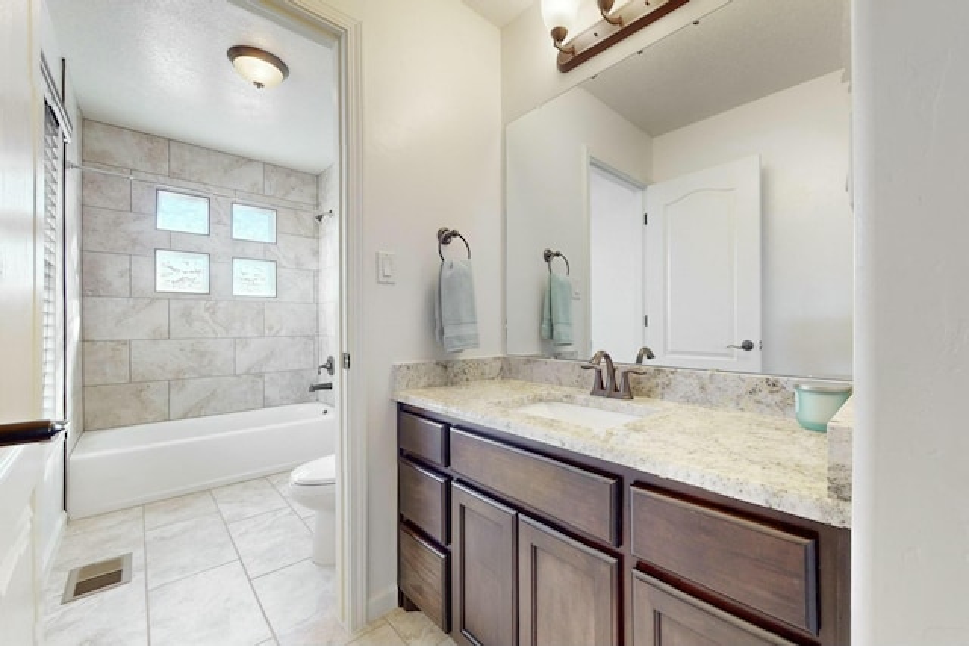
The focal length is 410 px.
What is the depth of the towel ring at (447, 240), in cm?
169.0
